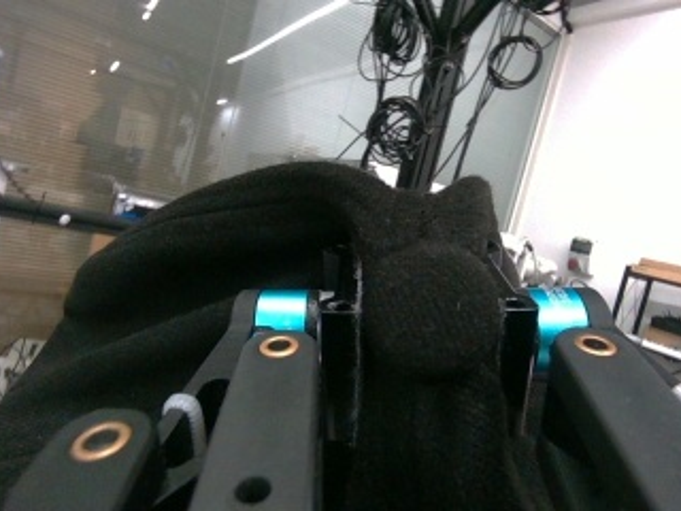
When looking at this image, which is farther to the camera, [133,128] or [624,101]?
[624,101]

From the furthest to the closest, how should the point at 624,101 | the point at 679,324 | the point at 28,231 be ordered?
the point at 624,101 > the point at 679,324 > the point at 28,231

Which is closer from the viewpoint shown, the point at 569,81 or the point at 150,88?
the point at 150,88

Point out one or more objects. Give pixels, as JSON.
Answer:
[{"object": "black hat", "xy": [420, 309]}]

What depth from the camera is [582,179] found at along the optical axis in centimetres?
321.8

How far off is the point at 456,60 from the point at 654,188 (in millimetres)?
2296

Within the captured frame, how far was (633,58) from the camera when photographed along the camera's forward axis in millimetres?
3089

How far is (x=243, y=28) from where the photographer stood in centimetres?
246.8

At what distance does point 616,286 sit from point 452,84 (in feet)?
7.58

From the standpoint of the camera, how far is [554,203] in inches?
132.01

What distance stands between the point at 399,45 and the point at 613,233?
2.40 m

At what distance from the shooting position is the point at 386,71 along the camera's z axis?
4.187 feet

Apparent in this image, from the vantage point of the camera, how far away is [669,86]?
2.87 meters

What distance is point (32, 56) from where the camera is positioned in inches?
80.84

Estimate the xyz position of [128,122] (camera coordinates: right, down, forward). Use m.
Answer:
(-1.029, -0.648, 2.283)

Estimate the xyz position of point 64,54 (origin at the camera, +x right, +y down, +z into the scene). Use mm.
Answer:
(-1235, -903, 2109)

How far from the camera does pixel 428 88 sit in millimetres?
1250

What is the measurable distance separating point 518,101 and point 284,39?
1805mm
